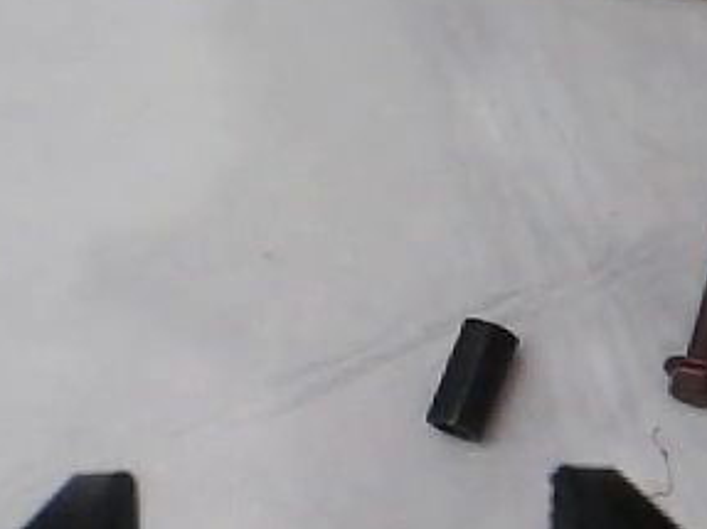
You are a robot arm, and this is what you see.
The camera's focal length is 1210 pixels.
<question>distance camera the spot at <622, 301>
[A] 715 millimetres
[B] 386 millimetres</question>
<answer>[B]</answer>
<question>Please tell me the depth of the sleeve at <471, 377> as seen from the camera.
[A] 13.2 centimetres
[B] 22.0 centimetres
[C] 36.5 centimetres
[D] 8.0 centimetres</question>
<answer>[C]</answer>
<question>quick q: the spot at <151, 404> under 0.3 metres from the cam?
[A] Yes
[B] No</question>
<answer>[B]</answer>
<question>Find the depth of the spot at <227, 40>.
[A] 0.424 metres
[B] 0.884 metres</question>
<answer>[A]</answer>
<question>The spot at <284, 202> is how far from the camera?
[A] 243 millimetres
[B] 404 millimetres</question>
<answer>[B]</answer>
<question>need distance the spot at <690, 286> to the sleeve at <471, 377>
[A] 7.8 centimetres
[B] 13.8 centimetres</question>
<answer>[A]</answer>
